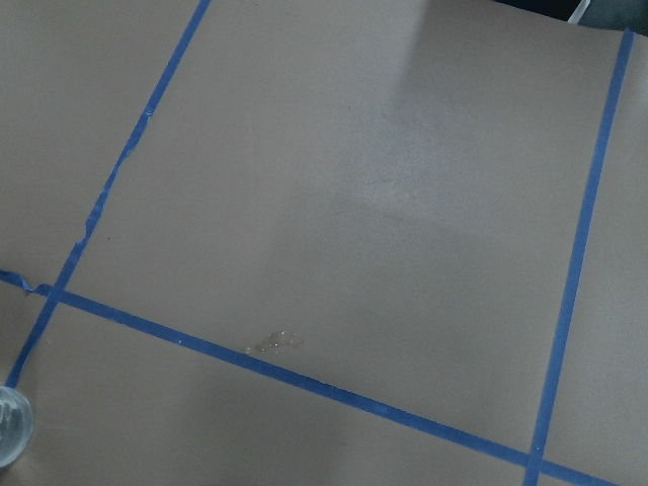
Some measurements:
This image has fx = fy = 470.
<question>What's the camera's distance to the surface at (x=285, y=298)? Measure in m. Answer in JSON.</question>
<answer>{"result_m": 0.386}</answer>
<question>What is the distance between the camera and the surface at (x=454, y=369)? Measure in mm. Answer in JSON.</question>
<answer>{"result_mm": 371}</answer>
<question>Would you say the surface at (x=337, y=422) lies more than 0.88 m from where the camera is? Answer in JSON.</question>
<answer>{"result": false}</answer>
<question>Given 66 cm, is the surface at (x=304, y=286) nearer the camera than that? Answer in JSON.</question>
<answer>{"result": true}</answer>
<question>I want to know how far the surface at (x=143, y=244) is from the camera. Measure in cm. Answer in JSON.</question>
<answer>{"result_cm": 39.8}</answer>
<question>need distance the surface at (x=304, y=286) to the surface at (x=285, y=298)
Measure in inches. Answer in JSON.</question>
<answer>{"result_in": 0.7}</answer>
